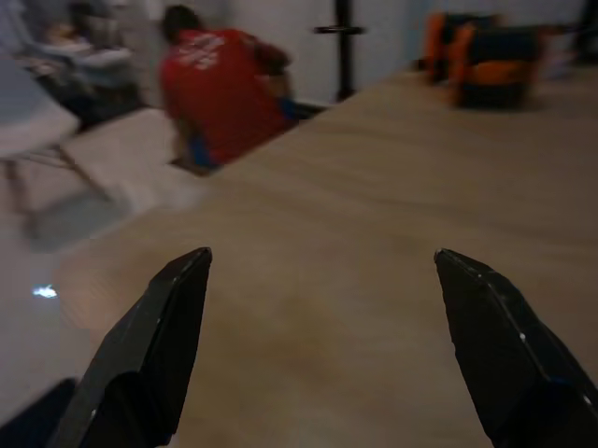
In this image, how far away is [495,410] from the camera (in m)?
0.076

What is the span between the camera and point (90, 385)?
6.3cm

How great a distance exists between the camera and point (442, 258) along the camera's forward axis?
10.5 centimetres

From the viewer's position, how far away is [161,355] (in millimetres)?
70

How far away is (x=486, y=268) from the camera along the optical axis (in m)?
0.089

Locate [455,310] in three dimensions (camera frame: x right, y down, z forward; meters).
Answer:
(0.040, 0.024, 0.098)

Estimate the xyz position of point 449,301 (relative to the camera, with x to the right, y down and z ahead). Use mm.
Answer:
(40, 22, 102)

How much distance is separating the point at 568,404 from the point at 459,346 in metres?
0.031

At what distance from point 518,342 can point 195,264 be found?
7.3 centimetres

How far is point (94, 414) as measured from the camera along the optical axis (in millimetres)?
58

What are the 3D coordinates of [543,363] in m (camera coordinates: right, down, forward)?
(0.043, 0.026, 0.066)

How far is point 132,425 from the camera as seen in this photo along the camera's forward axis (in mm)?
66

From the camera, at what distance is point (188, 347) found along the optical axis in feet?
0.287

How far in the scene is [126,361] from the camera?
0.065m
